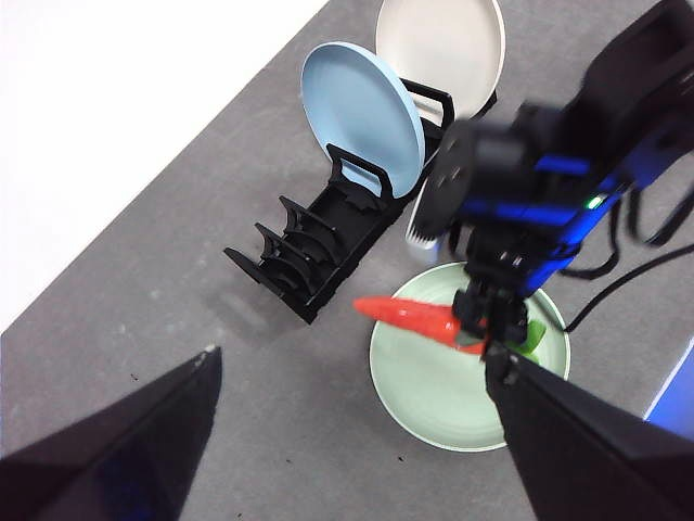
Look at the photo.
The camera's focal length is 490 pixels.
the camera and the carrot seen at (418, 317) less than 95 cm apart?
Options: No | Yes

Yes

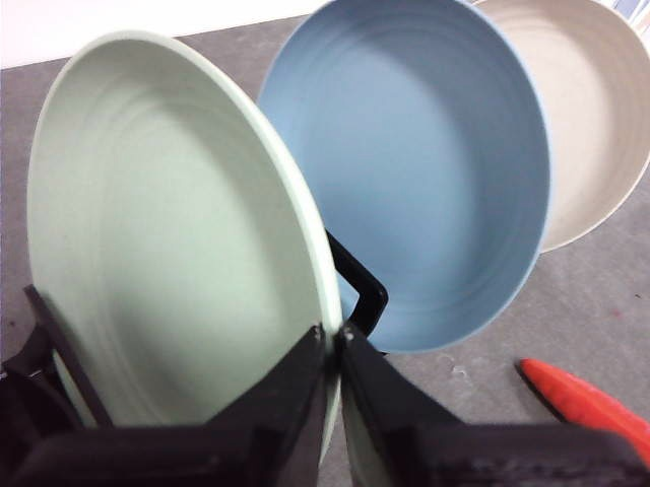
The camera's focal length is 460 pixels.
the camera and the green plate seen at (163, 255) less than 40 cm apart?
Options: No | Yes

Yes

